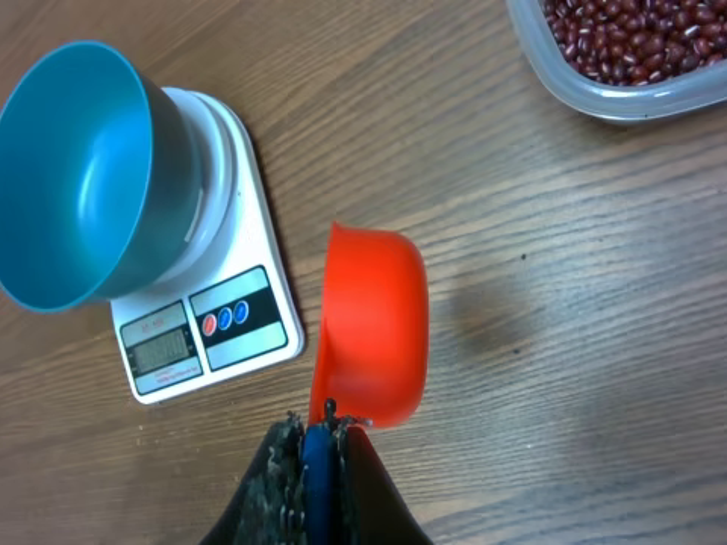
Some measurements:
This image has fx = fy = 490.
(1) How far is the spot at pixel (159, 229) from where the picture was taken in inches?
Solution: 11
(2) camera to the spot at pixel (324, 37) distance pls
[inches]
Solution: 13
(3) between the spot at pixel (2, 117) and the spot at pixel (602, 462) which is further from camera
Solution: spot at pixel (2, 117)
(4) Is the spot at pixel (121, 227) nearer than 7 inches to the camera or not? (Y/N)
Solution: N
(5) Measure the spot at pixel (602, 462) to the spot at pixel (324, 37), straight line. [inches]
Solution: 12
